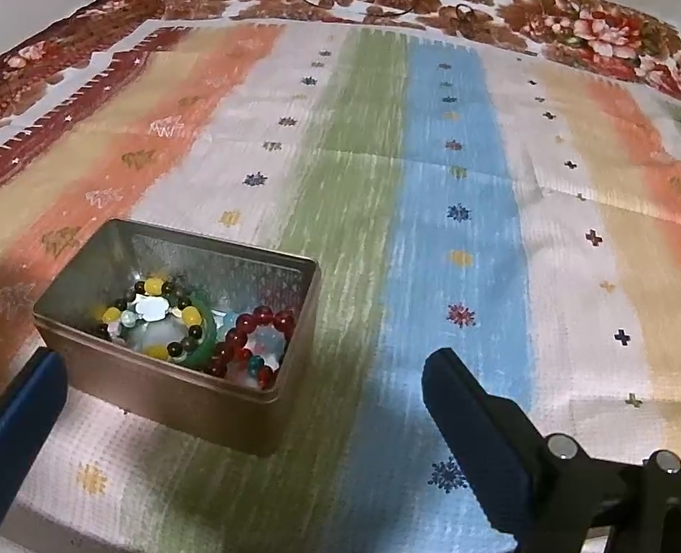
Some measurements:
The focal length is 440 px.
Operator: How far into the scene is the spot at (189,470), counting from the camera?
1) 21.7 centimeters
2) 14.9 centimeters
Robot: 1
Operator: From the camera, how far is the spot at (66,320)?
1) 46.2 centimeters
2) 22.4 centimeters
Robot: 2
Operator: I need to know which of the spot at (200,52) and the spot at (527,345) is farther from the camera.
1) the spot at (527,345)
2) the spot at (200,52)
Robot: 2
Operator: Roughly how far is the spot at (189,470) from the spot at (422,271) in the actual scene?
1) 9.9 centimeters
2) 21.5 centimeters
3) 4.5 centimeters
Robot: 2
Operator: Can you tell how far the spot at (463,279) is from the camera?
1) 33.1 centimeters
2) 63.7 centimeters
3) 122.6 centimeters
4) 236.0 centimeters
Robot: 1
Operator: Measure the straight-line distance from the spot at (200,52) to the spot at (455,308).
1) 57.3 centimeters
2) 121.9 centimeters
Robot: 1
